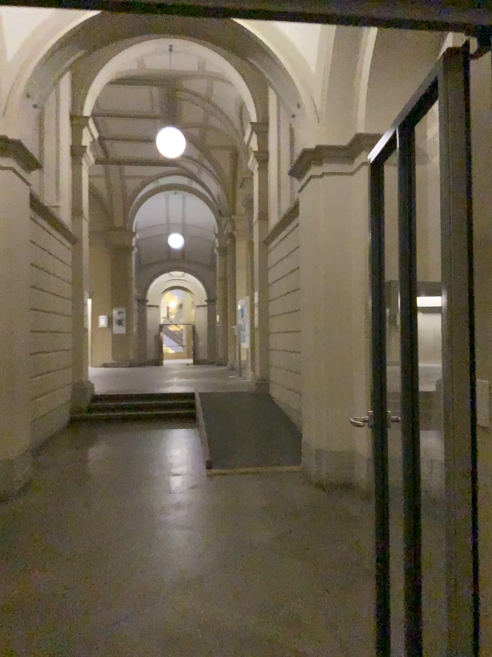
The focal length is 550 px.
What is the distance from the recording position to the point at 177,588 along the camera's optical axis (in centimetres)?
297

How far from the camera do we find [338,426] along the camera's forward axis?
4.87m

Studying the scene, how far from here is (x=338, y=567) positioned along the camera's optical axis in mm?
3203

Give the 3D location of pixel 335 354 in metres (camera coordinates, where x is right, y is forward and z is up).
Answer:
(0.81, 4.89, -0.29)

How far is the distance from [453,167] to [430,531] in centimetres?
105

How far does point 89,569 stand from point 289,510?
1.62 meters

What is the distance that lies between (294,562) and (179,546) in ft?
2.52

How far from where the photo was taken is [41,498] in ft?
15.2

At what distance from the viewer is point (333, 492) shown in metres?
4.72

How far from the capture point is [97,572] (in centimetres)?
317

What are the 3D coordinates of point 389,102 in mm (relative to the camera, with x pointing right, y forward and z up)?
(1225, 4637, 1850)

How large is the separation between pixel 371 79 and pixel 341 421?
9.74 feet

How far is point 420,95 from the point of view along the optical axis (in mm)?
1599

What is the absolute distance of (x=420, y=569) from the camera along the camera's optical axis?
1.72 meters

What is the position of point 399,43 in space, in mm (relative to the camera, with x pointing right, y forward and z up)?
(1313, 4641, 2351)

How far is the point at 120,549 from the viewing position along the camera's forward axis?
3.51m
